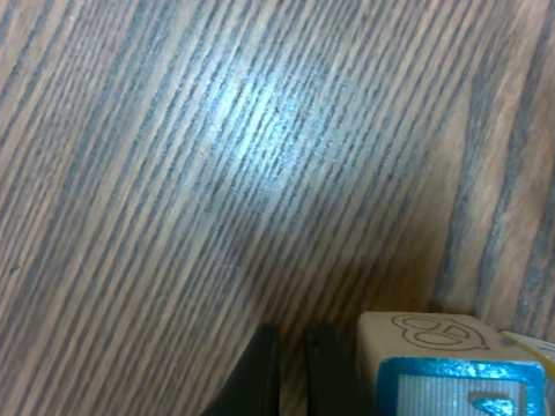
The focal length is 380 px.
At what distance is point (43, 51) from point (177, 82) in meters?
0.040

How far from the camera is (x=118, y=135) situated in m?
0.104

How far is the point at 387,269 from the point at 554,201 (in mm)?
45

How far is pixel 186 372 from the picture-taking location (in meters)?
0.101

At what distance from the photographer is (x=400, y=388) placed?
0.215ft

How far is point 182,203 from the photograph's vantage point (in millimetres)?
102

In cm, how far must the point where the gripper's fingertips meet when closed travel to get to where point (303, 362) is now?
0.9

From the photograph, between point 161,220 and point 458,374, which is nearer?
point 458,374

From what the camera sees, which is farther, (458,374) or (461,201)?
(461,201)

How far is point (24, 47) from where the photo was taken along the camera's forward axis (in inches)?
4.20

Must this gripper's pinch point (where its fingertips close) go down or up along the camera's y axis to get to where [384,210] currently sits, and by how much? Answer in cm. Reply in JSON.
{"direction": "up", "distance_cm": 3.3}

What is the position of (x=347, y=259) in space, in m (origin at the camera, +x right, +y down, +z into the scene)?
(0.018, 0.013, 0.097)

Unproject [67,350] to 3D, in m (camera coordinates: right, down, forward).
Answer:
(-0.058, 0.040, 0.105)

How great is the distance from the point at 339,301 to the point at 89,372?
71 mm

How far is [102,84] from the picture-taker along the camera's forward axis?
10.4 cm

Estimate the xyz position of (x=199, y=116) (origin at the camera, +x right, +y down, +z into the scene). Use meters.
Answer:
(-0.021, -0.025, 0.101)

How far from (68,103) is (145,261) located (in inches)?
1.93

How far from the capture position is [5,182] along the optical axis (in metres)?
0.107

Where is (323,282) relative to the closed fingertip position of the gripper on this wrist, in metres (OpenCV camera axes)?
(0.010, -0.014, 0.003)

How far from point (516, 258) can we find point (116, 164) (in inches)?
4.26

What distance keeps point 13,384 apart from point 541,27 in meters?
0.171

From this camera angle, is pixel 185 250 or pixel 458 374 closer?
pixel 458 374

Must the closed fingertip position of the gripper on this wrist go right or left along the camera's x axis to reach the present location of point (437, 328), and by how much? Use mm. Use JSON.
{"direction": "right", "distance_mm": 34}

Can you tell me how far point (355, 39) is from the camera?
3.83 inches

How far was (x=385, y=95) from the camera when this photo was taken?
3.80 inches
